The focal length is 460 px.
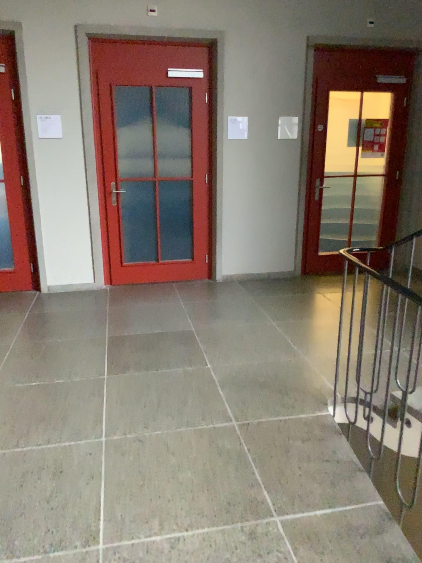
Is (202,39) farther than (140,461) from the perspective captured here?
Yes

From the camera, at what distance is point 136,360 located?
3213 mm

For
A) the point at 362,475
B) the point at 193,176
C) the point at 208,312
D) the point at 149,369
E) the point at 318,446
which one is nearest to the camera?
the point at 362,475

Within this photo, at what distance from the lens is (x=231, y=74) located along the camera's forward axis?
4.59 metres

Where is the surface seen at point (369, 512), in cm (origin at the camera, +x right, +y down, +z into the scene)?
(65, 97, 189)

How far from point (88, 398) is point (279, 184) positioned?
3.16 meters

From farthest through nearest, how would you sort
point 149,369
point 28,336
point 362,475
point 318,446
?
point 28,336, point 149,369, point 318,446, point 362,475

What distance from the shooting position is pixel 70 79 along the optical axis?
4305 mm

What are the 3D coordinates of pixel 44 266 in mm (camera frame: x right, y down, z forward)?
(-1675, -93, 4656)

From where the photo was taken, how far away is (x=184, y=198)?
492 cm

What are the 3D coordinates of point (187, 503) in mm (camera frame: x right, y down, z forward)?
(-97, 954, 1932)

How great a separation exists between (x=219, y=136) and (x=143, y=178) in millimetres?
893

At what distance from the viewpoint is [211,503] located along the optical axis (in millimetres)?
1934

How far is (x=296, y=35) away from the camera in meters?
4.64

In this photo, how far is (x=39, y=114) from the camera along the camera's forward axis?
4312 millimetres

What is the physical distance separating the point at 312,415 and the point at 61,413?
4.56 feet

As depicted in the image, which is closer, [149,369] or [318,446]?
[318,446]

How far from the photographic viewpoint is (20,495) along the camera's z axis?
1.96 meters

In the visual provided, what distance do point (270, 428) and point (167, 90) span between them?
11.4 ft

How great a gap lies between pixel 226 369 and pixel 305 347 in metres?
0.68

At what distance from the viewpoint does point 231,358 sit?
326cm

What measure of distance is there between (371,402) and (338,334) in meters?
0.45

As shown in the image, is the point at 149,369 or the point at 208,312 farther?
the point at 208,312
